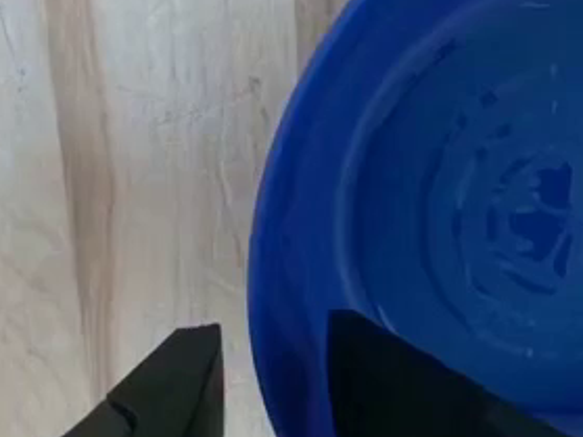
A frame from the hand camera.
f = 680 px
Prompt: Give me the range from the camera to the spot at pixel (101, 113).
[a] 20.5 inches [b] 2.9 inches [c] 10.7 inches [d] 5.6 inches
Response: d

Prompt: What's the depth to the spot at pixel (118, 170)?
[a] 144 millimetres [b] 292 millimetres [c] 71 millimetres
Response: a

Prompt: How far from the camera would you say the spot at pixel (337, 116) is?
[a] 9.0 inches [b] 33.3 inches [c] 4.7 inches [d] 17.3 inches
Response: c

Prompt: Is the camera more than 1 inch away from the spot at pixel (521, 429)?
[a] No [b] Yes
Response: b

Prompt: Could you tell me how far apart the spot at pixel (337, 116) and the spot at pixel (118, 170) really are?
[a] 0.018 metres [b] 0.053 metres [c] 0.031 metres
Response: b

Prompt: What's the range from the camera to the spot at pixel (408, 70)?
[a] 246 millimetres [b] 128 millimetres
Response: b

